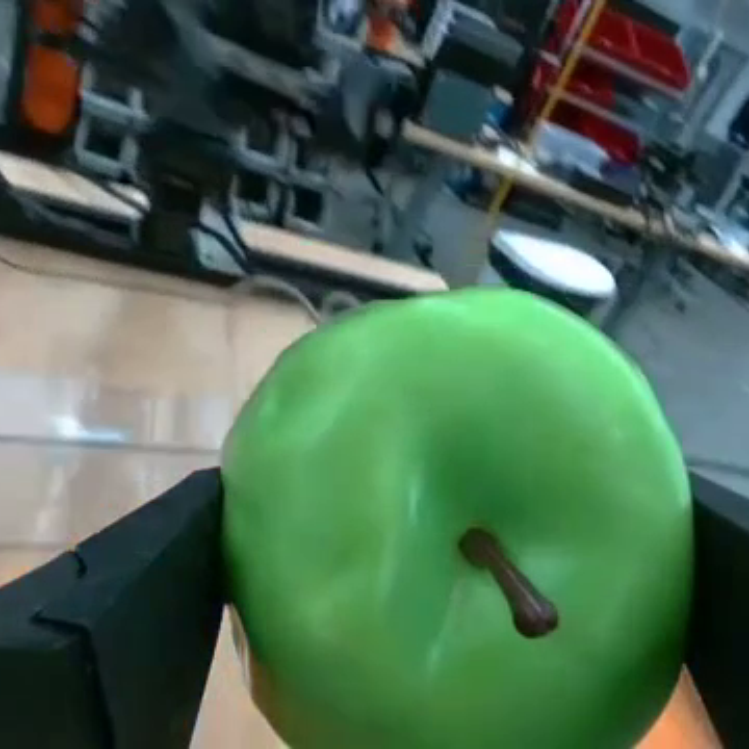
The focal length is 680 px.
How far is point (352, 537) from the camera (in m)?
0.081
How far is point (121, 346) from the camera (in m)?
0.535
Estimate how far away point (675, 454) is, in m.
0.089
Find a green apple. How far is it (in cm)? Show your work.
Position in the image: (456, 489)
Opposite edges: (225, 519), (689, 519)
Size in pixels = 689 - 225 = 464 px
True size ~ 6.0 cm
Depth = focal length * true size / size in pixels = 680 * 6.0 / 464 = 8.8 cm
